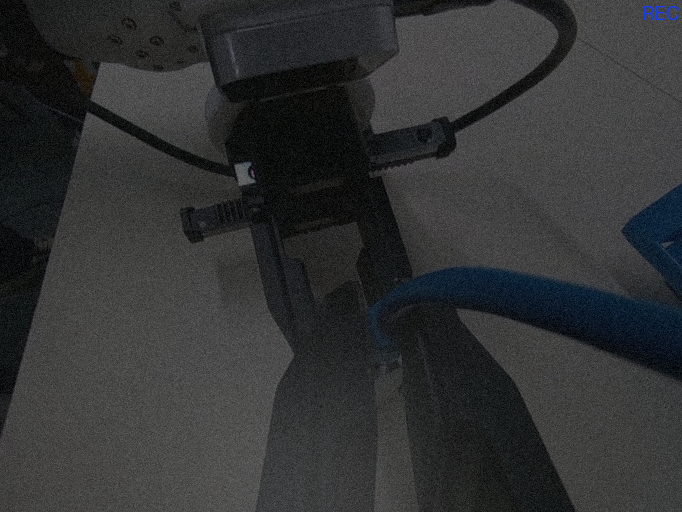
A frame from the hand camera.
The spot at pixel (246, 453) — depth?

~143 millimeters.

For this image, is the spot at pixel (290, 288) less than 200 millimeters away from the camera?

Yes.

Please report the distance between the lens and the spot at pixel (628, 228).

~171 millimeters.

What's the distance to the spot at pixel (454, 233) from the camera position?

~209 millimeters.

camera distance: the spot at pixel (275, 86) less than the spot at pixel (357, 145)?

Yes.

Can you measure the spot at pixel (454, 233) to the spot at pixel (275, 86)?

~132 millimeters.

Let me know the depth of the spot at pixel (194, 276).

~189 millimeters.

